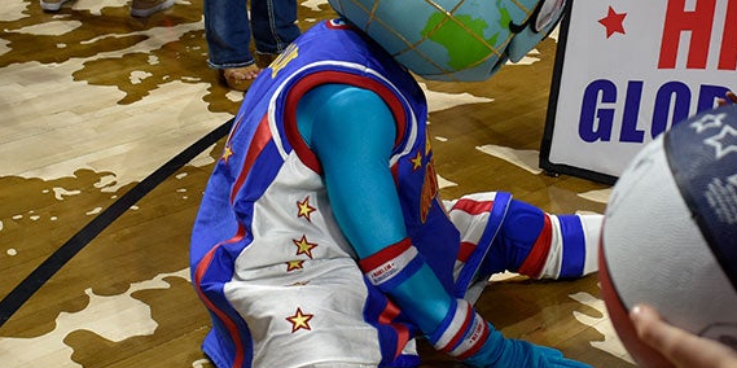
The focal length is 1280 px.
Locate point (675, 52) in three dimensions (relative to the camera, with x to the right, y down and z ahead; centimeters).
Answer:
(88, -38, 362)

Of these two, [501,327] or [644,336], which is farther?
[501,327]

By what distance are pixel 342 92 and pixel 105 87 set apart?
2.37m

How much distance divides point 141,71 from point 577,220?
2217mm

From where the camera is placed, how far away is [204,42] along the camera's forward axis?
5.24 m

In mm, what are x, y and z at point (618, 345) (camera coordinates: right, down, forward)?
(577, 373, 2940)

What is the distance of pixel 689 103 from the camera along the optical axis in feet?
11.9

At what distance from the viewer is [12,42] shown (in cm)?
524

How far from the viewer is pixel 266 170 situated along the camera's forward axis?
2651mm

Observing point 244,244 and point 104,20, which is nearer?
point 244,244

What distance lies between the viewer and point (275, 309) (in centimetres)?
257

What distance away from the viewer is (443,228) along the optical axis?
2841mm

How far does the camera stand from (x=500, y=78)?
15.4ft

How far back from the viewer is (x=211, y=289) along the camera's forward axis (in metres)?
2.68

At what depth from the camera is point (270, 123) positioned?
2642 mm

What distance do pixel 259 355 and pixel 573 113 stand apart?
1.55 m

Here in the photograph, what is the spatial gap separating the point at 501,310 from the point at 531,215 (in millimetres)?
244

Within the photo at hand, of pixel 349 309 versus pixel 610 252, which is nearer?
pixel 610 252

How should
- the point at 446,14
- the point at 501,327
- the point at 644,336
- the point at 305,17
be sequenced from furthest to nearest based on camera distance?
1. the point at 305,17
2. the point at 501,327
3. the point at 446,14
4. the point at 644,336

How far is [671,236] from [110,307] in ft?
7.09

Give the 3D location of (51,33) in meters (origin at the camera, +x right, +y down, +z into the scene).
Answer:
(-1.30, -0.62, 5.36)

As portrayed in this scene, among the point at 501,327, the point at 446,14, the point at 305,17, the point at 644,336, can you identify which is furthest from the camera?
the point at 305,17

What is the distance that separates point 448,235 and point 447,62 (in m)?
0.46
